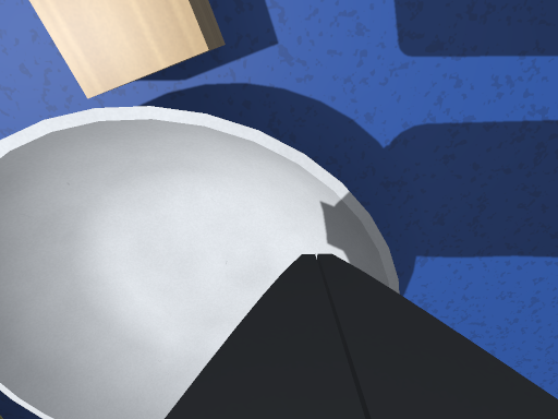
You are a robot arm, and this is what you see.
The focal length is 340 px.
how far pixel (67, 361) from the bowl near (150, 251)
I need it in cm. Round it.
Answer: 6 centimeters.
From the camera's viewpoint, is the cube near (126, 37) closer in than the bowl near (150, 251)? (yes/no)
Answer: Yes.
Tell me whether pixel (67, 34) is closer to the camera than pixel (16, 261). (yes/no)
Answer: Yes.
